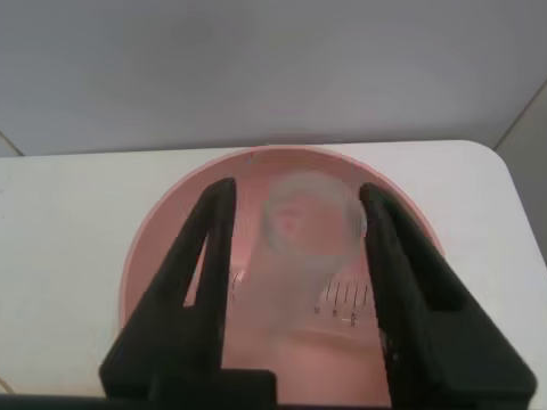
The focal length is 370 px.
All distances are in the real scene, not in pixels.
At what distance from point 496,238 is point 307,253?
0.136m

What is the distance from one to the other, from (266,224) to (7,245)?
0.632ft

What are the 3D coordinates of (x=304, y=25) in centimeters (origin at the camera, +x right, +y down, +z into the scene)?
(1.8, -10.3, 21.3)

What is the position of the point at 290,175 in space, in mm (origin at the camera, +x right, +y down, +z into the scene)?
(10, -17, 218)

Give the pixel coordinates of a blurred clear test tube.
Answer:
(303, 228)

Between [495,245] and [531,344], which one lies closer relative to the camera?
[531,344]

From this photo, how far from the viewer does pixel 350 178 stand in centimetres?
20.7

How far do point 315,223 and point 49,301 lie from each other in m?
0.183

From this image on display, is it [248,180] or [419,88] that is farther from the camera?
[419,88]

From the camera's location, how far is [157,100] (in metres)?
0.257

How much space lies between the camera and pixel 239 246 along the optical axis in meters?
0.227

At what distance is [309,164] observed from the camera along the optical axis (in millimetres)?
211

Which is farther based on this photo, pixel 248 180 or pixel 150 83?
pixel 150 83

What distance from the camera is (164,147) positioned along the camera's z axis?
0.302m

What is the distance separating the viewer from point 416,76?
0.251 meters

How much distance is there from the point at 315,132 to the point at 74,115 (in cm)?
18.0

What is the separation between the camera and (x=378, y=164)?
11.33 inches

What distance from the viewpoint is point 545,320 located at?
0.226 metres
